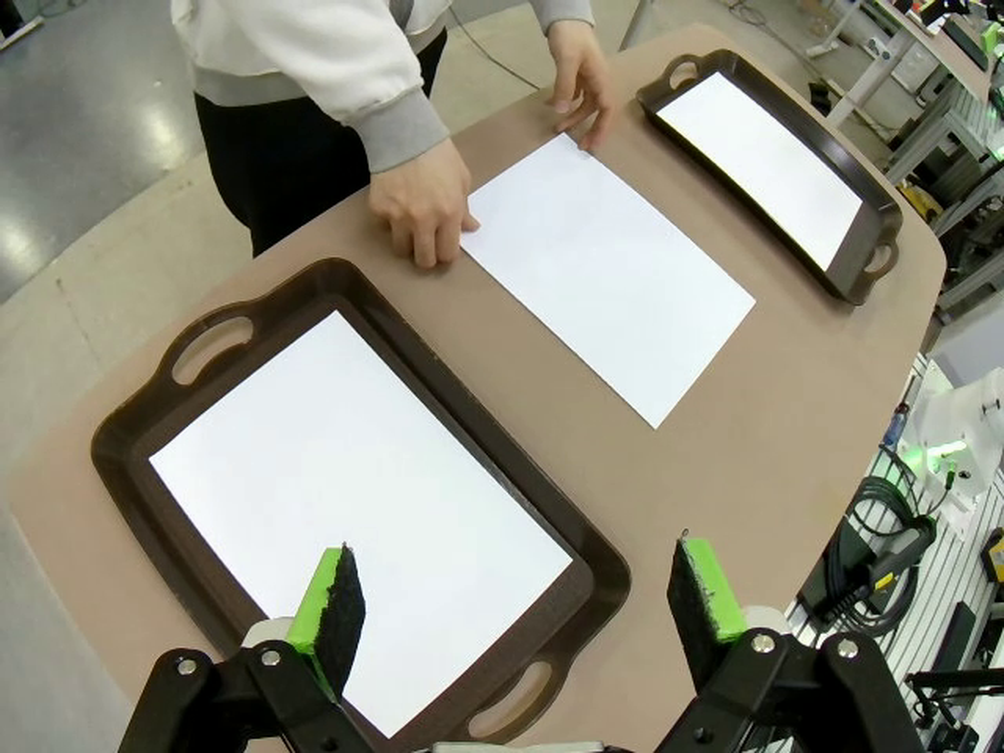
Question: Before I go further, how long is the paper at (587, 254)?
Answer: 29.3 centimeters

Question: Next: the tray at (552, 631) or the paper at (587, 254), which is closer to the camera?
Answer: the tray

